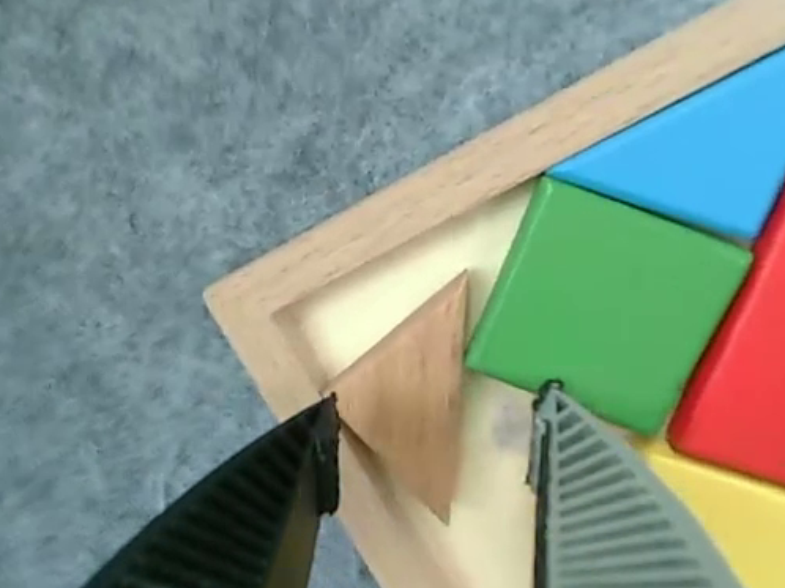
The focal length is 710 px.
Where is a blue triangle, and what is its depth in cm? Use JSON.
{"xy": [732, 133], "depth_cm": 11.0}
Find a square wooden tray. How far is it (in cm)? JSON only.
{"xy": [393, 213], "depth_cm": 12.3}
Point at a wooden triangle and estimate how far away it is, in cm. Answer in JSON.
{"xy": [409, 401], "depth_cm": 12.8}
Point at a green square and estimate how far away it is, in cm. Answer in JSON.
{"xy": [606, 308], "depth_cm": 11.9}
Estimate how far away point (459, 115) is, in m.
0.123
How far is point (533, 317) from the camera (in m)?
0.122
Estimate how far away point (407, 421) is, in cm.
12.9
